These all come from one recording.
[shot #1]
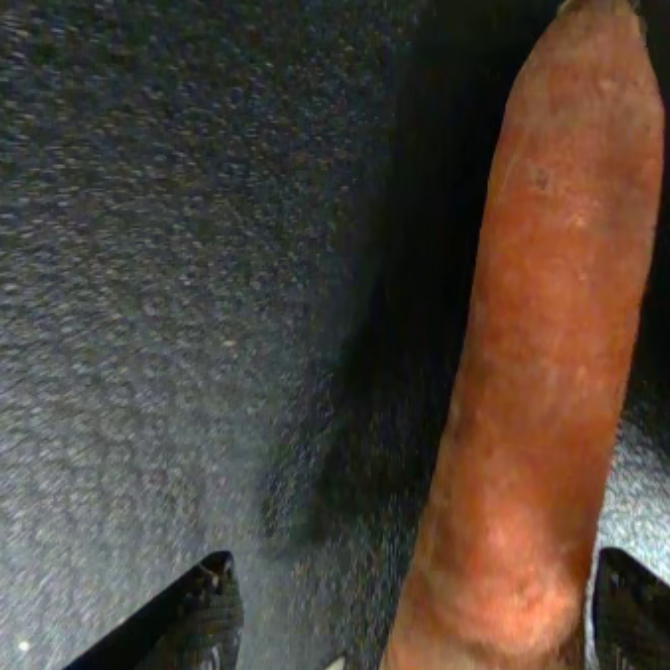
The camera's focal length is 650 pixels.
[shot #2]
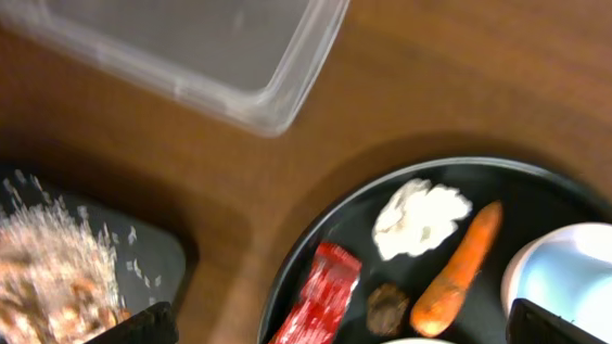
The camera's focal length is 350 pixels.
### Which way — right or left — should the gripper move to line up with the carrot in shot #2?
right

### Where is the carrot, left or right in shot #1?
right

